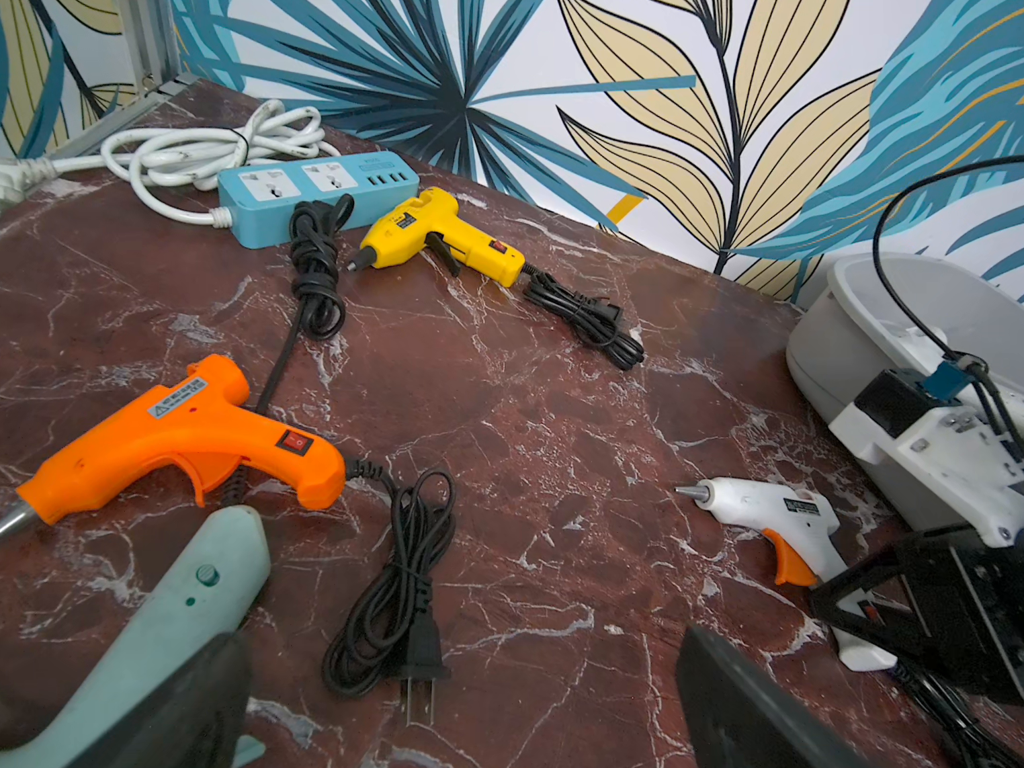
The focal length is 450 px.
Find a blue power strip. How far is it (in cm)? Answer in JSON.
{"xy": [260, 191], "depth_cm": 32.8}
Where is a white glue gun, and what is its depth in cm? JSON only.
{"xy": [793, 517], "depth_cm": 30.7}
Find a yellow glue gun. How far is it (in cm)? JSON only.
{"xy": [426, 222], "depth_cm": 37.3}
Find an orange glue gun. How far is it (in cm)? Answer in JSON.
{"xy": [189, 427], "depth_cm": 21.7}
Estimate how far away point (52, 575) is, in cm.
19.2
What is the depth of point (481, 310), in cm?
37.2
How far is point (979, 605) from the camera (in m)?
0.204
